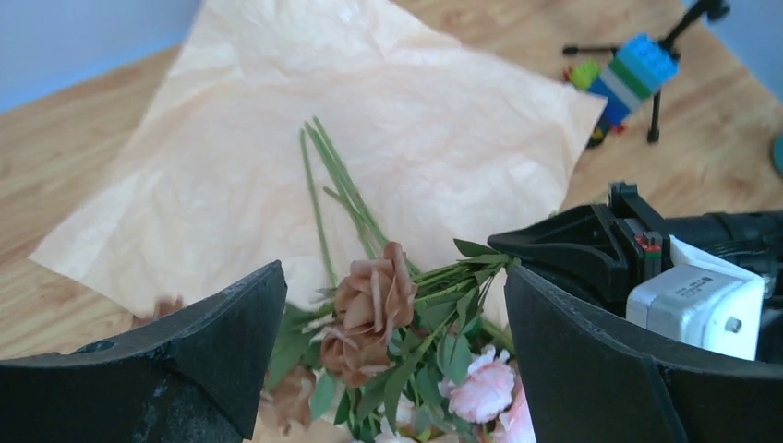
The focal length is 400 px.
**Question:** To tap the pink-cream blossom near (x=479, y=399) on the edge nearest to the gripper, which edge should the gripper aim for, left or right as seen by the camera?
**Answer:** left

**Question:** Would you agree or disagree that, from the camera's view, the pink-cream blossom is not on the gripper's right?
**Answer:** disagree

